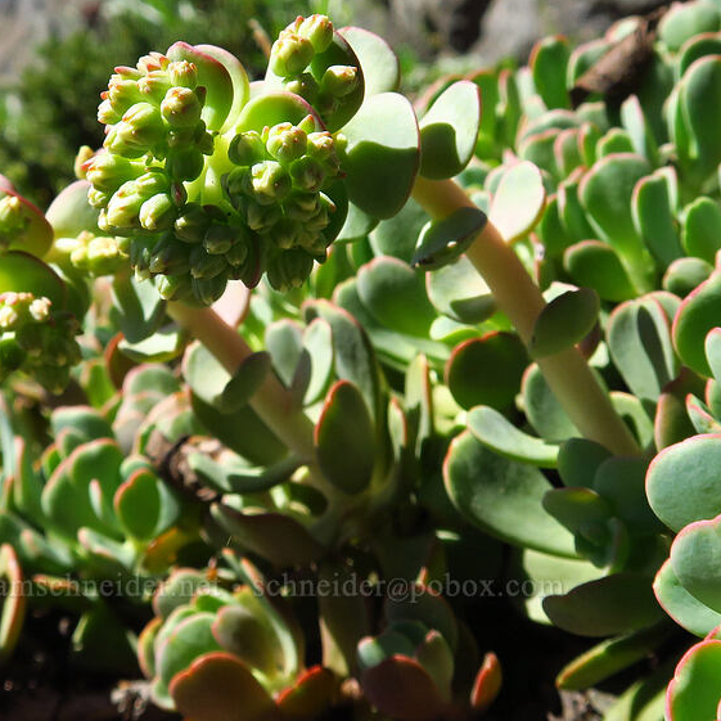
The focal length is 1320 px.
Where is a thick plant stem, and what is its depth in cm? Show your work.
Location: (523, 319)
Edges: (423, 178), (626, 455)
Apparent size = sqrt((626 - 423)^2 + (455 - 178)^2) = 343 px
Physical size: about 6.0 cm
Depth = focal length * physical size / apparent size = 1320 * 6.0 / 343 = 23.1 cm
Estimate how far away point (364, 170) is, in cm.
20.5
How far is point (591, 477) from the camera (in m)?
0.237
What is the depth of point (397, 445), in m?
0.276
